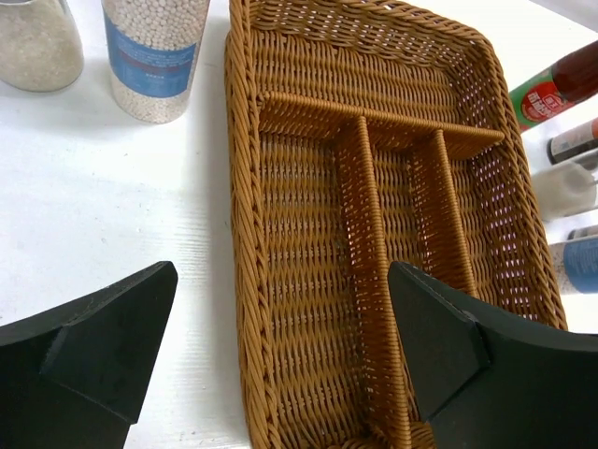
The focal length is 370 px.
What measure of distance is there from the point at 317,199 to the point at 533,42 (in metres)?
0.485

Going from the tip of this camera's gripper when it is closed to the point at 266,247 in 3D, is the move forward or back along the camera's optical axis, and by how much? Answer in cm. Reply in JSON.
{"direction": "forward", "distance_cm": 14.3}

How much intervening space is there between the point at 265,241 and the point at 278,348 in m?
0.083

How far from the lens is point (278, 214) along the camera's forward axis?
0.305 meters

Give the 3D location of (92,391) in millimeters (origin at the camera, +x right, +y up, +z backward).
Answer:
(-50, -41, -91)

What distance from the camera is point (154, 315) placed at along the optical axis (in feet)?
0.425

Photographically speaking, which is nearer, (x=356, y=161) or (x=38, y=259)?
(x=38, y=259)

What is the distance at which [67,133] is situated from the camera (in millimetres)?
267

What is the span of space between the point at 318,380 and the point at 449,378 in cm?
20.6

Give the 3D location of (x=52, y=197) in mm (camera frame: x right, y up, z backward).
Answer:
(-168, 22, -253)

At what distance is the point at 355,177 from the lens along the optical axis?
30.5 cm

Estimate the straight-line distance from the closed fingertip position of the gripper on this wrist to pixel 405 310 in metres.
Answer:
0.051

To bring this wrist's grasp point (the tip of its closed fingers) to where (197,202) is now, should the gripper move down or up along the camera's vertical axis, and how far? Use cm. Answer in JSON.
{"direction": "up", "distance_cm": 3.8}

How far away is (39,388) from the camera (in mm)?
73

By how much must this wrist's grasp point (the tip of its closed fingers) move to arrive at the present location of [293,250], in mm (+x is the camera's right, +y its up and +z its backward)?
(6, 0, -153)

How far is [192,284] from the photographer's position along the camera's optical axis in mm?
274

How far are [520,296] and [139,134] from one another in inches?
14.76

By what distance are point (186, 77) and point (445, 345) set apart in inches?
9.40

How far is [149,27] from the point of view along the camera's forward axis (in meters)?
0.201

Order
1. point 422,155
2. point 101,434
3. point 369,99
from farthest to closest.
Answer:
point 369,99, point 422,155, point 101,434

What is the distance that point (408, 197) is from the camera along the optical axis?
0.362m

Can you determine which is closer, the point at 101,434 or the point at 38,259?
the point at 101,434

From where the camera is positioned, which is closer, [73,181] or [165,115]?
[73,181]

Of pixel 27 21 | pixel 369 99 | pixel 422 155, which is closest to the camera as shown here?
pixel 27 21

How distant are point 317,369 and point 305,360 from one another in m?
0.013

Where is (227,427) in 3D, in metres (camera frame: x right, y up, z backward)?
(-0.046, -0.140, -0.258)

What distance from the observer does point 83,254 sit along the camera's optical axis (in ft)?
0.825
